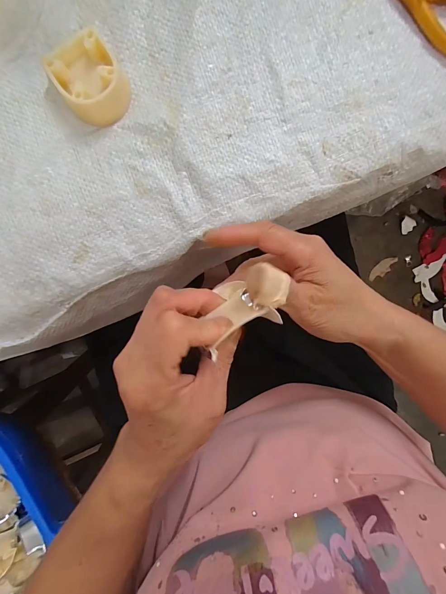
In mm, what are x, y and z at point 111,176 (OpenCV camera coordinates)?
(-85, -92, 228)

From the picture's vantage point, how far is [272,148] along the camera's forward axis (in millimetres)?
231

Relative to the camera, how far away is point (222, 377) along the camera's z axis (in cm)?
18.3

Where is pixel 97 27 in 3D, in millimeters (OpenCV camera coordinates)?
(-93, -201, 222)

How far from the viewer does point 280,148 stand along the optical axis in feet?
0.758

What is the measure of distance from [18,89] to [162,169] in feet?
0.397

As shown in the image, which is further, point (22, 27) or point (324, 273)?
point (22, 27)

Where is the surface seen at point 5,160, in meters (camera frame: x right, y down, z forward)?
(-0.162, -0.102, 0.222)

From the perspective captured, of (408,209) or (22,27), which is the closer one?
(22,27)

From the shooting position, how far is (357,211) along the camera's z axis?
2.761 ft

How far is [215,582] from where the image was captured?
15.8cm

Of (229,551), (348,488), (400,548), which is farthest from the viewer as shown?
(348,488)

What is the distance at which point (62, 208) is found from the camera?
0.228 meters

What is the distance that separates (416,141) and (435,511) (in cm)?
25.3

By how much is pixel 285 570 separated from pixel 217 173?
0.252 m

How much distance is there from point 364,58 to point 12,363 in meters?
1.089

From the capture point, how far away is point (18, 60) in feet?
0.728

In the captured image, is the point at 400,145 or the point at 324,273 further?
the point at 400,145

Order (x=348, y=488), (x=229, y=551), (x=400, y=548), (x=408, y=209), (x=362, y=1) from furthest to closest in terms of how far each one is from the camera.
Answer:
(x=408, y=209)
(x=362, y=1)
(x=348, y=488)
(x=229, y=551)
(x=400, y=548)

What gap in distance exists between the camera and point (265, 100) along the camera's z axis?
9.04 inches

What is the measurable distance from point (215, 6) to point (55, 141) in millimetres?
157

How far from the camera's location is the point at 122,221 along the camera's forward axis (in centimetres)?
23.1

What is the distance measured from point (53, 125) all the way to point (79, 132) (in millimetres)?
21
